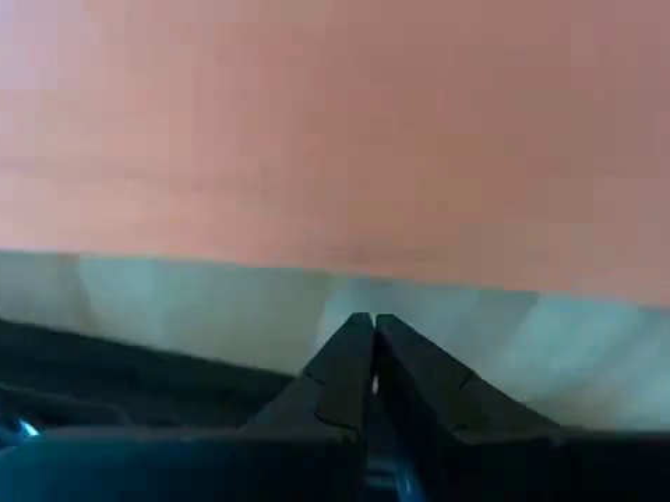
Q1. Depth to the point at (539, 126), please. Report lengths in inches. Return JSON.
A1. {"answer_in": 3.3}

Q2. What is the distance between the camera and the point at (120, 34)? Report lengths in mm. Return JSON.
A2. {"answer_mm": 79}

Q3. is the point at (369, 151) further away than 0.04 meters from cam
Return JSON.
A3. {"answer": true}

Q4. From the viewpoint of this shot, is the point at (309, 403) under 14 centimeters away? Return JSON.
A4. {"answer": true}

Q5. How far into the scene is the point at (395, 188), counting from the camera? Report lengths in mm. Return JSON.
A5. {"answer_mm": 94}

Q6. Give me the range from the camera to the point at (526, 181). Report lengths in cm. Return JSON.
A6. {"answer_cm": 9.1}

